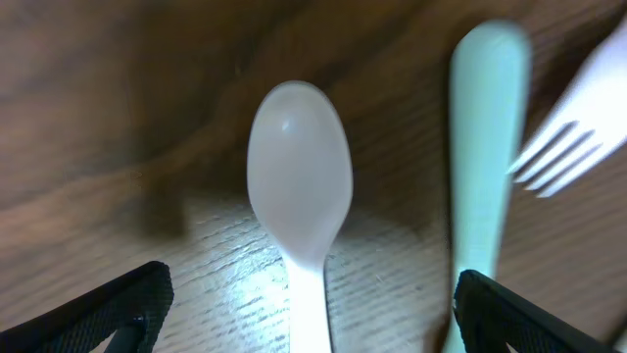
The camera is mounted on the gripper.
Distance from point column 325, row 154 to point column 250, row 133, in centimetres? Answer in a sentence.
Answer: Point column 250, row 133 and point column 325, row 154 are 2.7 centimetres apart.
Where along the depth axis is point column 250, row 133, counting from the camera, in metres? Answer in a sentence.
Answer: Measured from the camera, point column 250, row 133 is 0.107 metres away.
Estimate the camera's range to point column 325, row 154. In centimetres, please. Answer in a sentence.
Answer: The estimated depth of point column 325, row 154 from the camera is 10.2 centimetres.
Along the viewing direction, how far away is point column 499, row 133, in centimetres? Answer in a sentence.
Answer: Relative to the camera, point column 499, row 133 sits at a depth of 10.6 centimetres.
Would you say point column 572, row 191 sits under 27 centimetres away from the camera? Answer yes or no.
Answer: yes
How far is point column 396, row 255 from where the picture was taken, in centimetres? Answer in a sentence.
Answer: The camera sees point column 396, row 255 at a depth of 11.7 centimetres.
